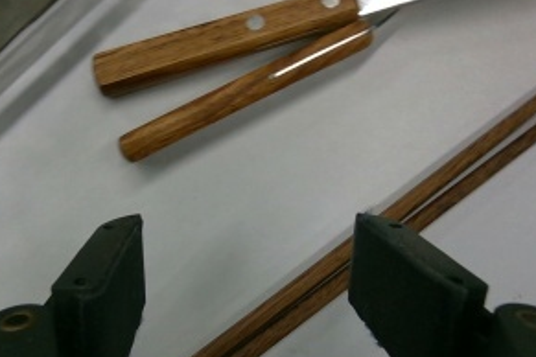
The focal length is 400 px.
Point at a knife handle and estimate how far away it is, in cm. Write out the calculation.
Pixel: (349, 39)
Edges: (122, 151), (370, 29)
Apparent span = √((370 − 122)² + (151 − 29)²) = 276 px
Real span ≈ 9.7 cm
Distance = focal length × real span ÷ apparent span = 400 × 9.7 ÷ 276 = 14.1 cm
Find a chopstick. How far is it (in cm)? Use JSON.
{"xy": [240, 345], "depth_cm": 14.2}
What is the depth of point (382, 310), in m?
0.082
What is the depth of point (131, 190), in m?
0.150
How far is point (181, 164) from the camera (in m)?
0.151
